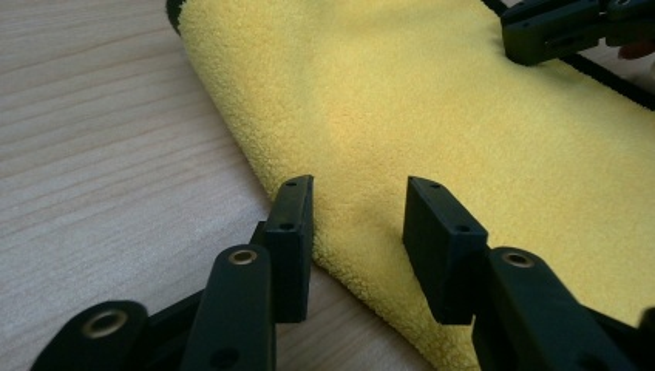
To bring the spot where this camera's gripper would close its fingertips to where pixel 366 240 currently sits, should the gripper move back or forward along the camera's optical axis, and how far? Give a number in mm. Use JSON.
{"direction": "back", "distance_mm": 18}

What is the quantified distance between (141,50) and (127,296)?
0.103 m

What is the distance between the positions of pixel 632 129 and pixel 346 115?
152 millimetres

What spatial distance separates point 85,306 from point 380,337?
8.3 centimetres

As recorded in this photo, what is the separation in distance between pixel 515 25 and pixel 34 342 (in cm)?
22.8

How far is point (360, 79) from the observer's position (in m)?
0.139

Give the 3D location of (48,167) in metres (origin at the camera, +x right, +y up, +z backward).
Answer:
(-0.090, 0.006, -0.107)

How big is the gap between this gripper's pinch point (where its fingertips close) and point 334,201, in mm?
16

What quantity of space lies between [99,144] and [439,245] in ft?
0.377

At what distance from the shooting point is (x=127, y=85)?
0.130 m

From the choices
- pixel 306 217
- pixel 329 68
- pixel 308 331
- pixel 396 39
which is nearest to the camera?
pixel 306 217

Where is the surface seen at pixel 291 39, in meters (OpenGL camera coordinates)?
(-0.013, 0.050, -0.115)

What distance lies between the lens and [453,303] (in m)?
0.073

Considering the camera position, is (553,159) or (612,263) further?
(553,159)

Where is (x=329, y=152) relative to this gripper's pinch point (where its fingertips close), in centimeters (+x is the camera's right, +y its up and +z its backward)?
(-0.9, 1.8, 0.4)

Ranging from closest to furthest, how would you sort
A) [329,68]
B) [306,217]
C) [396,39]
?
[306,217] < [329,68] < [396,39]

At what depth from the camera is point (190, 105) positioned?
0.132m

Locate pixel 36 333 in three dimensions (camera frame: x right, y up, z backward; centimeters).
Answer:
(-7.5, -3.8, -8.5)

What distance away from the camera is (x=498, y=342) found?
64 millimetres

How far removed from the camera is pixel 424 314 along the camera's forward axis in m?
0.087

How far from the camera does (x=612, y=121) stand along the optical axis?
6.60 inches

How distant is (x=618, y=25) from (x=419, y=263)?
15.9 centimetres

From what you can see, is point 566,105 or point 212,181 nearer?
point 212,181

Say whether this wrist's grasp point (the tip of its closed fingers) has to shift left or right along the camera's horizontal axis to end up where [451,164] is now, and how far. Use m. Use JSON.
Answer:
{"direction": "right", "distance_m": 0.035}

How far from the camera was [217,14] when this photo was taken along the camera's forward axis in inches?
3.85

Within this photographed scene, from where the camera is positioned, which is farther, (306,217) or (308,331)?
(308,331)

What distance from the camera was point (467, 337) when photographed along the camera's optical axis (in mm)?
84
